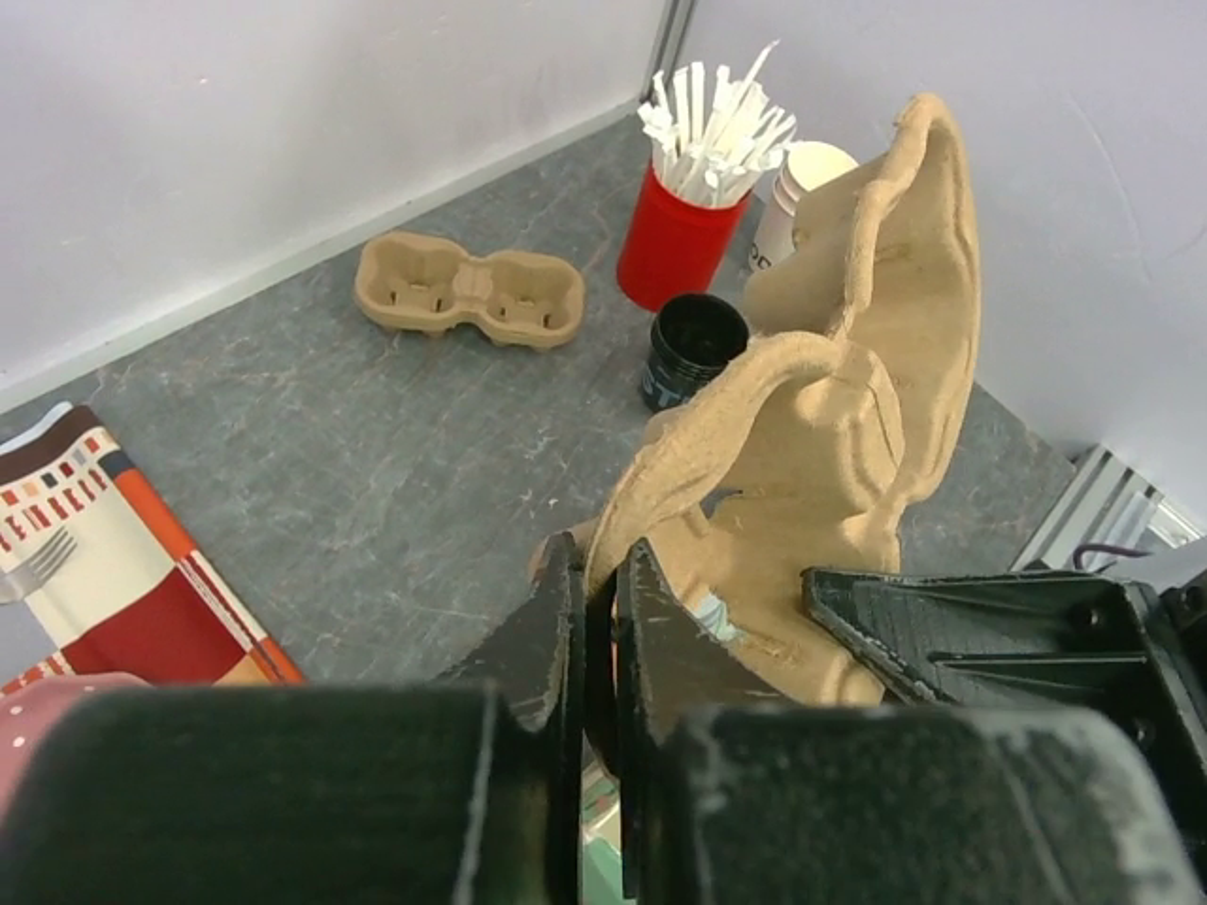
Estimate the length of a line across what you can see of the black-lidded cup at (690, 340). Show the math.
True size ≈ 11.3 cm
Opposite edges: (641, 385), (729, 305)
Size in the image = √((729 - 641)² + (385 - 305)²) = 119 px
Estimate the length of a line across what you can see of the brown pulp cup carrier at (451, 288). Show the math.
True size ≈ 21.6 cm
Opposite edges: (356, 273), (583, 310)
Size in the image = √((583 - 356)² + (310 - 273)²) = 230 px
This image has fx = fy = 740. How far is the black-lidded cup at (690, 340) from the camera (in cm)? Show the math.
Distance from the camera = focal length · true size / size in the image = 740 · 11.3 / 119 = 70.3 cm
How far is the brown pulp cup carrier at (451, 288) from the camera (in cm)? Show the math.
Distance from the camera = focal length · true size / size in the image = 740 · 21.6 / 230 = 69.5 cm
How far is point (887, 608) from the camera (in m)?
0.19
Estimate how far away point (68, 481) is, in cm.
59.0
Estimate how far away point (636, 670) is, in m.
0.08
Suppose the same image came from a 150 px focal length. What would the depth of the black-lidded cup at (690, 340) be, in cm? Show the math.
Distance from the camera = focal length · true size / size in the image = 150 · 11.3 / 119 = 14.2 cm
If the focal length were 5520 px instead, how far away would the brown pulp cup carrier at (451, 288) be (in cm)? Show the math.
Distance from the camera = focal length · true size / size in the image = 5520 · 21.6 / 230 = 518.4 cm
